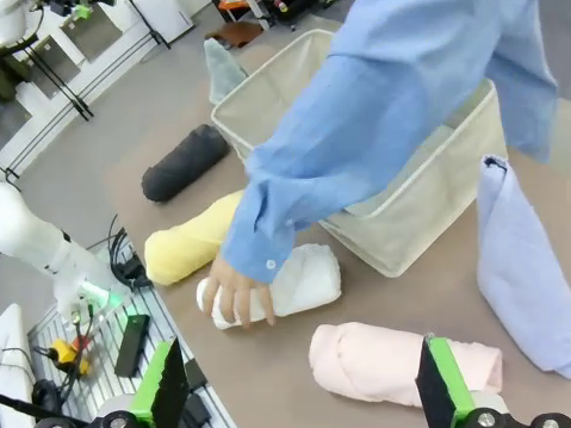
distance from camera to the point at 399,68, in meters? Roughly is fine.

0.41 meters

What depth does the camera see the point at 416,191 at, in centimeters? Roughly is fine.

51 centimeters

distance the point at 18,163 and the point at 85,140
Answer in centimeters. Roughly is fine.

100 centimeters

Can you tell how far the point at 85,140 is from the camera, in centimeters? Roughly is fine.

361 centimeters

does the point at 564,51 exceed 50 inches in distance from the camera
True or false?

true

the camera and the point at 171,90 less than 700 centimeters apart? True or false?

true

